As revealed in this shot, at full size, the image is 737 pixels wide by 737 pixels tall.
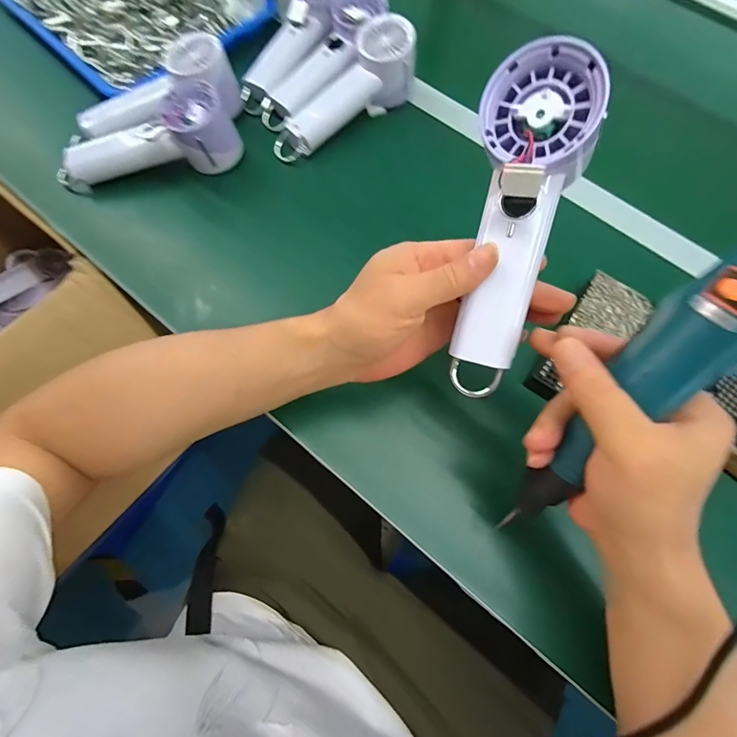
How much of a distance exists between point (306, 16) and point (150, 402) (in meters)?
0.478

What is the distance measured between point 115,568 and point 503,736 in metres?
0.923

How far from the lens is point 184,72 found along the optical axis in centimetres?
40.4

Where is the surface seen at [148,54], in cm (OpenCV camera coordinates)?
(-27.0, -38.5, 48.2)

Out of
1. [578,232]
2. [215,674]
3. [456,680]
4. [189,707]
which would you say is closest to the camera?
[189,707]

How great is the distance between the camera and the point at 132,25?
488 mm

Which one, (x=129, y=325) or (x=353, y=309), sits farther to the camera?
(x=129, y=325)

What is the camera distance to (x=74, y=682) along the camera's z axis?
22.7 centimetres

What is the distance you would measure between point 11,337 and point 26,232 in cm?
107.3

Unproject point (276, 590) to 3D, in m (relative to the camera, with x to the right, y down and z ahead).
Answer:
(-0.101, 0.243, 0.431)

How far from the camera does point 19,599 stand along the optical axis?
0.751 feet

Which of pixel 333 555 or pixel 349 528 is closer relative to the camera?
pixel 333 555

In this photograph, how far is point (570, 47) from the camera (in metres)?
0.202

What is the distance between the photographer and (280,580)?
1.413ft

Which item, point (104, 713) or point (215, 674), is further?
point (215, 674)

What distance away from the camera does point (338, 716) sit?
34.4 cm

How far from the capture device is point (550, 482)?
0.853 ft

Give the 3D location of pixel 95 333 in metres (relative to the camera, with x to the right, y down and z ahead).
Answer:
(-0.292, -0.037, 0.420)

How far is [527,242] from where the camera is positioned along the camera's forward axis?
233mm

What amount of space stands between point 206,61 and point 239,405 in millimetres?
378

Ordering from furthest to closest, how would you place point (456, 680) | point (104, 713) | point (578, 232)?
point (456, 680)
point (578, 232)
point (104, 713)

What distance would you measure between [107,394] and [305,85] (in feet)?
1.341

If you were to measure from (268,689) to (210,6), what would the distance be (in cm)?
75.5
